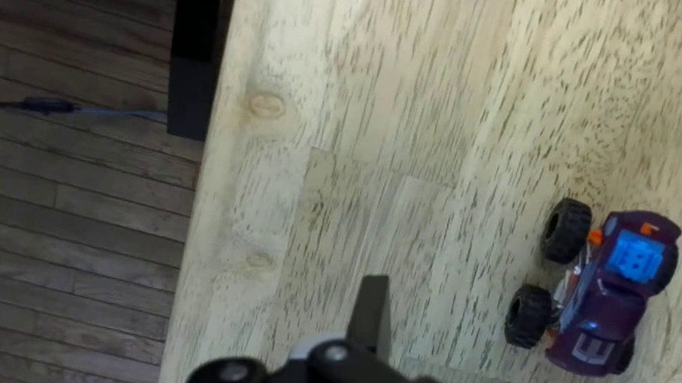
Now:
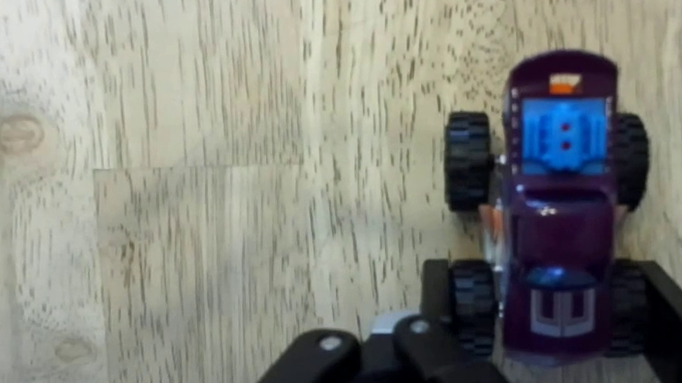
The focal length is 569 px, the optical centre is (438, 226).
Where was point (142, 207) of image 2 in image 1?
[337, 182]
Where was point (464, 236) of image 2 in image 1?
[540, 267]
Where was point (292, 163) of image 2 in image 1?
[448, 186]
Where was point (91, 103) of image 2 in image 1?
[326, 102]
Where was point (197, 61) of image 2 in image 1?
[408, 99]
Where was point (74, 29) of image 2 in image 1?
[330, 47]
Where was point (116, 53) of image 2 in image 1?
[354, 73]
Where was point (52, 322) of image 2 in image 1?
[250, 238]
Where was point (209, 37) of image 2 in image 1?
[423, 85]
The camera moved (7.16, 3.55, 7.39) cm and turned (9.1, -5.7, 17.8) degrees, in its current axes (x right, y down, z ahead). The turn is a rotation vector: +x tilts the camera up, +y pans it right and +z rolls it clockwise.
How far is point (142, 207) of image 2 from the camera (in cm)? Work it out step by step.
Same point in image 1: (337, 182)
Lens distortion: small
Without the rotation = (337, 182) rotated by (-9.1, 5.7, -17.8) degrees = (399, 295)
Parallax in x = 399 - 142 = 257 px
Pixels from centre = 399 - 438 = -39 px
Depth = (focal length * move right - pixels from centre * move ahead) / parallax = (569 * 7.16 - (-39) * 7.39) / 257 = (4074.04 - (-288.21)) / 257 = 4362.25 / 257 = 17.0 cm
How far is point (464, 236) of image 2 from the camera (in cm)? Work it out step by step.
Same point in image 1: (540, 267)
Lens distortion: small
Without the rotation = (540, 267) rotated by (-9.1, 5.7, -17.8) degrees = (624, 316)
Parallax in x = 624 - 464 = 160 px
Pixels from centre = 624 - 438 = 186 px
Depth = (focal length * move right - pixels from centre * move ahead) / parallax = (569 * 7.16 - 186 * 7.39) / 160 = (4074.04 - 1374.54) / 160 = 2699.5 / 160 = 16.9 cm
